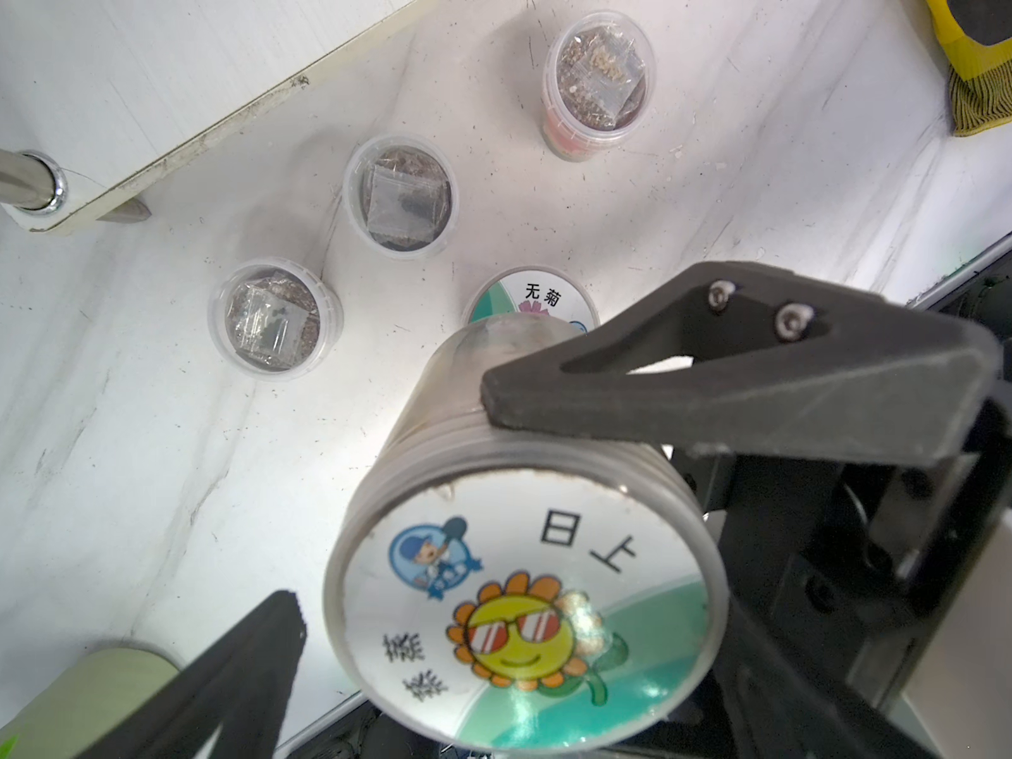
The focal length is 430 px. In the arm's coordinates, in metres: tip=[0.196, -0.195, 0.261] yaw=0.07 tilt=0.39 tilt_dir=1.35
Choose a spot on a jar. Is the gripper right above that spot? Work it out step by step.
Jar: pixel (524, 592)
Where the gripper would land: (511, 615)
Offset right in the picture ~ 0.001 m
Offset up in the picture ~ 0.012 m
Picture right, in the arm's axes = (cos(yaw), sin(yaw)) = (cos(0.07), sin(0.07)) = (0.998, 0.070)
Picture up, in the arm's axes = (-sin(yaw), cos(yaw)) = (-0.070, 0.998)
Move = offset right * picture right + offset up * picture up = 0.001 * (0.998, 0.070) + 0.012 * (-0.070, 0.998) = (0.000, 0.012) m
Goal = tip + move = (0.196, -0.195) + (0.000, 0.012) = (0.196, -0.183) m
Distance to move = sqrt(0.000**2 + 0.012**2) = 0.012 m
Lined up (within 0.02 m)? 0.012 < 0.02, so yes
